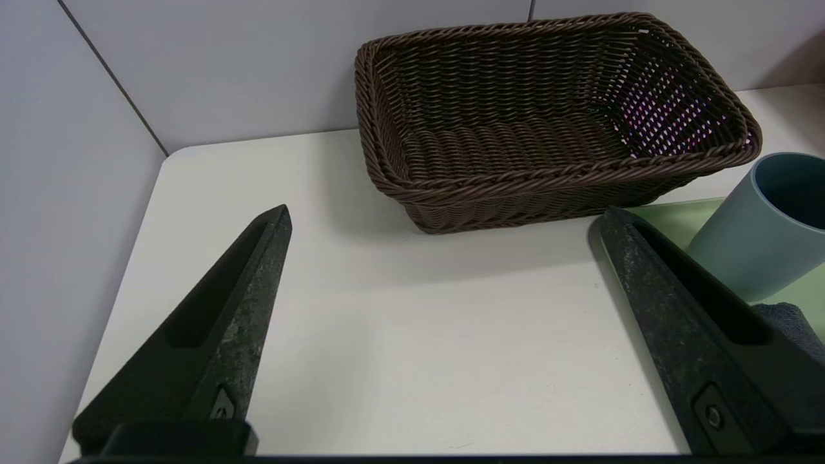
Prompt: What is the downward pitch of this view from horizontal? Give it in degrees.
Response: 54°

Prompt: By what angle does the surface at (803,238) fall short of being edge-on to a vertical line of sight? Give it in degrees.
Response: 2°

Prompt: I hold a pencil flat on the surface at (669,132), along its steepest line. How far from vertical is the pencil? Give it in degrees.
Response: 15°

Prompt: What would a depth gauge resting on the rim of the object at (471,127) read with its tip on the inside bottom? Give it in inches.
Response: 4in

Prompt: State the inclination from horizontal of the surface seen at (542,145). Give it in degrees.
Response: 1°

